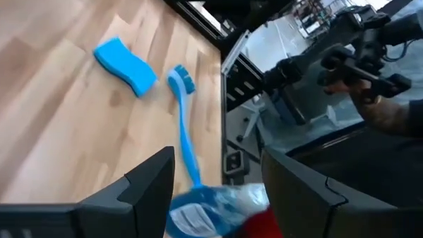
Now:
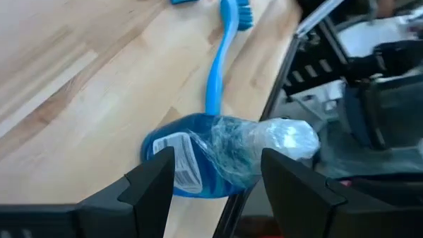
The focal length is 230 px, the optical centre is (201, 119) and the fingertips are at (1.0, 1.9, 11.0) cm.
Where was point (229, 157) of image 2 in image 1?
[230, 212]
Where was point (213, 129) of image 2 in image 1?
[216, 199]
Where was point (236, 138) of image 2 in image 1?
[232, 202]
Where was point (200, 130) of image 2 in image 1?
[207, 200]
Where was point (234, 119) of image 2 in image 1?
[226, 190]
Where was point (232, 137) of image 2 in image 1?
[229, 201]
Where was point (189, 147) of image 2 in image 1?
[202, 211]
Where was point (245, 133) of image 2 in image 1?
[235, 198]
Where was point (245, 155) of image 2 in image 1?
[239, 209]
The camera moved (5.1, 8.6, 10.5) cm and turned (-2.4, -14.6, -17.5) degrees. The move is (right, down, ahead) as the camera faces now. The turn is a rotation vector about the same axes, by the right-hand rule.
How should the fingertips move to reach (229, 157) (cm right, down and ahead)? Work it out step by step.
In image 1: (230, 212)
Lens distortion: small
With the camera's turn undone = (230, 212) rotated by (2.4, 14.6, 17.5) degrees = (261, 219)
Shift in y = 219 - 157 = 62 px
Pixels from centre = 219 - 119 = 100 px
Depth = (focal length * move down - pixels from centre * move ahead) / shift = (230 * 8.6 - 100 * 10.5) / 62 = (1978 - 1050) / 62 = 928 / 62 = 15.0 cm
Right of the camera = (x - centre x) * depth / focal length = (229 - 201) * 15.0 / 230 = 1.8 cm
Down from the camera = (y - centre y) * depth / focal length = (157 - 119) * 15.0 / 230 = 2.5 cm
From the fingertips = (right, down, depth) - fingertips = (1.8, 2.5, 15.0) - (1.0, 1.9, 11.0) = (0.8, 0.6, 4.0) cm
Would closing now pinch that exact spot? no
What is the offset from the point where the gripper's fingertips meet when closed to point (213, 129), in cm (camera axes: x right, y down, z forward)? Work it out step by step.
In image 1: (216, 199)
Lens distortion: small
With the camera's turn undone = (216, 199) rotated by (2.4, 14.6, 17.5) degrees = (251, 201)
Shift in y = 201 - 129 = 72 px
Pixels from centre = 201 - 119 = 82 px
Depth = (focal length * move down - pixels from centre * move ahead) / shift = (230 * 8.6 - 82 * 10.5) / 72 = (1978 - 861) / 72 = 1117 / 72 = 15.5 cm
Right of the camera = (x - centre x) * depth / focal length = (213 - 201) * 15.5 / 230 = 0.8 cm
Down from the camera = (y - centre y) * depth / focal length = (129 - 119) * 15.5 / 230 = 0.7 cm
From the fingertips = (right, down, depth) - fingertips = (0.8, 0.7, 15.5) - (1.0, 1.9, 11.0) = (-0.2, -1.2, 4.5) cm
Would closing now pinch that exact spot? no
